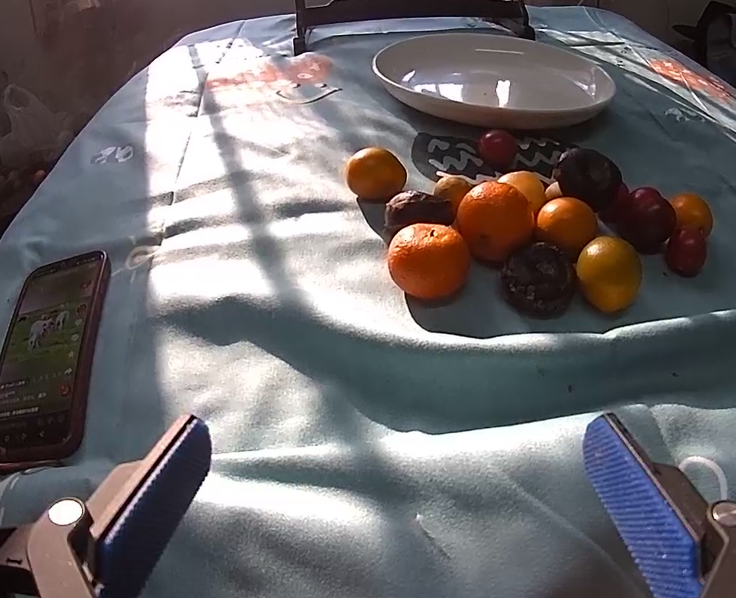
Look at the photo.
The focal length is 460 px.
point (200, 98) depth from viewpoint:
46.7cm
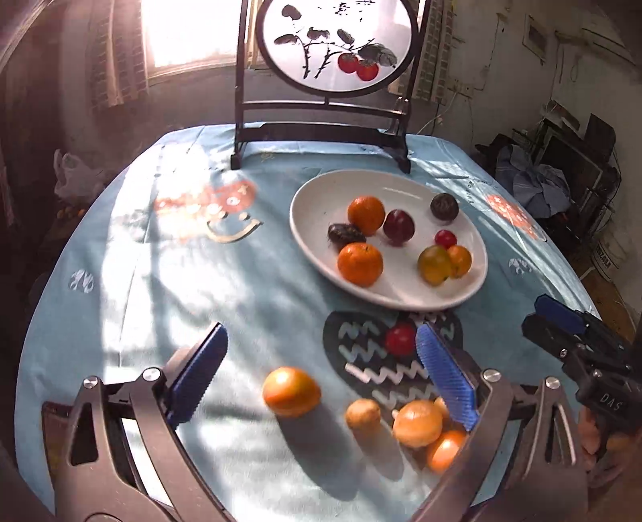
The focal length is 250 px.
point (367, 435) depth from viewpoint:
15.2cm
